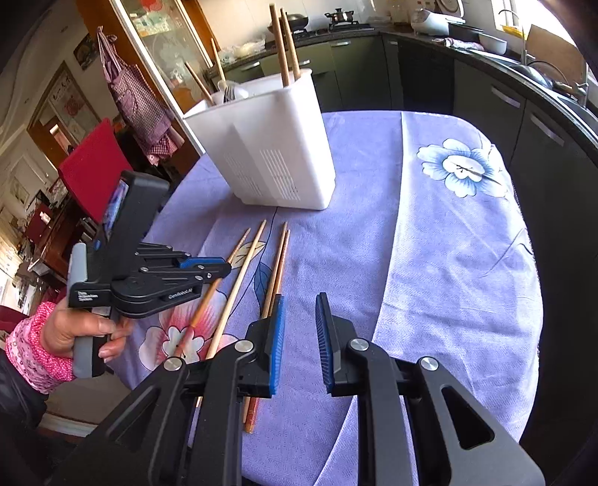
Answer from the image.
In this photo, of the spot at pixel column 293, row 410 and the spot at pixel column 451, row 146, the more distant one is the spot at pixel column 451, row 146.
Between the spot at pixel column 167, row 148 and the spot at pixel column 311, row 227, the greater distance from the camera belongs to the spot at pixel column 167, row 148.
Seen from the camera, the spot at pixel column 267, row 256 lies at a depth of twenty-seven centimetres.
In this photo, of the spot at pixel column 166, row 94 and the spot at pixel column 174, row 172, the more distant one is the spot at pixel column 174, row 172.
